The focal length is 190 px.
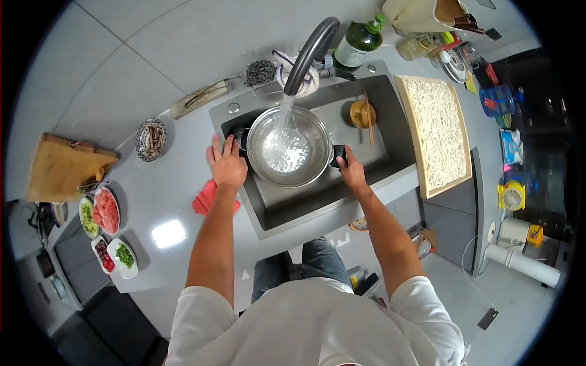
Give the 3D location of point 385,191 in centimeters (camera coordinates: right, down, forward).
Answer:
(33.2, 2.2, 60.3)

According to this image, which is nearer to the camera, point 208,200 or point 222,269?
point 222,269

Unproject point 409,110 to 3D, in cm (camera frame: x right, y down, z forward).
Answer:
(42.5, -26.9, 54.4)

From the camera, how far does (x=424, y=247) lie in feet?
4.073

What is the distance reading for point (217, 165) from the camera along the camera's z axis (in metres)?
0.506

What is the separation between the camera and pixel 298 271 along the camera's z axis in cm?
61.8

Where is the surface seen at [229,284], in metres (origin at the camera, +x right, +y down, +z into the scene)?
(-0.111, 0.178, 0.289)

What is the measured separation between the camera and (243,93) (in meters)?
0.525

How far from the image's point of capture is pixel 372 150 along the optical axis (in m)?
0.761

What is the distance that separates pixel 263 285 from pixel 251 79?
62.6cm

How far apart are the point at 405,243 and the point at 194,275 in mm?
423

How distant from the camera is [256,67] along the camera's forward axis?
0.389m

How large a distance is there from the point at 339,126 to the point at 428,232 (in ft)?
4.425

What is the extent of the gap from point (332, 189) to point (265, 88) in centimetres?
45.7

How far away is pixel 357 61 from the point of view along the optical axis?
0.449m

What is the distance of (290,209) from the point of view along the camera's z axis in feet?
2.460

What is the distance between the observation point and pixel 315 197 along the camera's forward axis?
0.751 metres

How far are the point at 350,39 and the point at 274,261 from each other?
78.5 centimetres

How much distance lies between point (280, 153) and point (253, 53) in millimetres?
416
